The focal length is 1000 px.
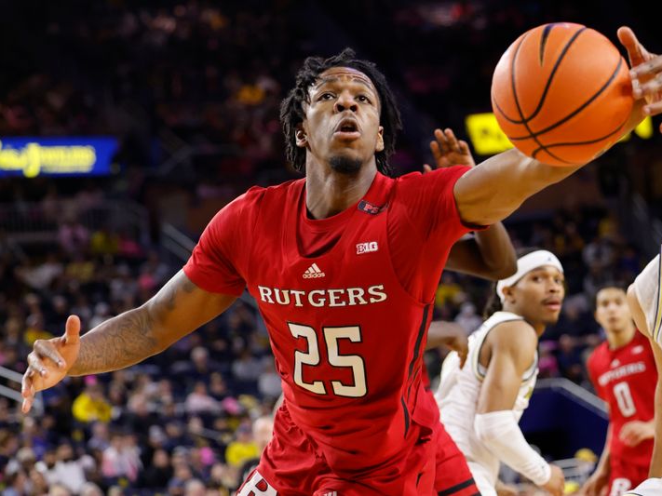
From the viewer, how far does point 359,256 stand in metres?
3.54

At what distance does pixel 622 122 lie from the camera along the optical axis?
9.73 feet

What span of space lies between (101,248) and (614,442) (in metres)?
11.8

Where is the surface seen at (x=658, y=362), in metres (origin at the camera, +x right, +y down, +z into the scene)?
(1.58, 0.55, 4.82)

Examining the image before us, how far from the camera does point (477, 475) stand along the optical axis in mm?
5430

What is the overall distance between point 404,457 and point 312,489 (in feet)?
1.22

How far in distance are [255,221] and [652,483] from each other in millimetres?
2030

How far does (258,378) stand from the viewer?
564 inches

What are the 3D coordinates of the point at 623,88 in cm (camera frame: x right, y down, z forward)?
(86, -47, 294)

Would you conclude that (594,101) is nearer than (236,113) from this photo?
Yes

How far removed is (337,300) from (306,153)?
30.5 inches

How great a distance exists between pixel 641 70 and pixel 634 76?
28mm

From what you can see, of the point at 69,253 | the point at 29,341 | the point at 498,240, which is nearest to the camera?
the point at 498,240

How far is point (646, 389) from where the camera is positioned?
696 cm

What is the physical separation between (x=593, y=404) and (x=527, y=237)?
227 inches

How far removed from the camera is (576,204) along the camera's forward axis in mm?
19750

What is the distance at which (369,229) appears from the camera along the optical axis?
358 centimetres

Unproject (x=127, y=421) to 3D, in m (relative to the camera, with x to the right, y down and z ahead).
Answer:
(-2.46, 2.09, 12.11)

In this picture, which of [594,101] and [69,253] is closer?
[594,101]

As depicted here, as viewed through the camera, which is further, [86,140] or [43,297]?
[86,140]

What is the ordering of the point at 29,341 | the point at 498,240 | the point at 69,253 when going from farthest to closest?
1. the point at 69,253
2. the point at 29,341
3. the point at 498,240

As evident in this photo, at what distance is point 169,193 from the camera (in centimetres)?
1886

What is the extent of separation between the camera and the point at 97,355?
13.5 feet
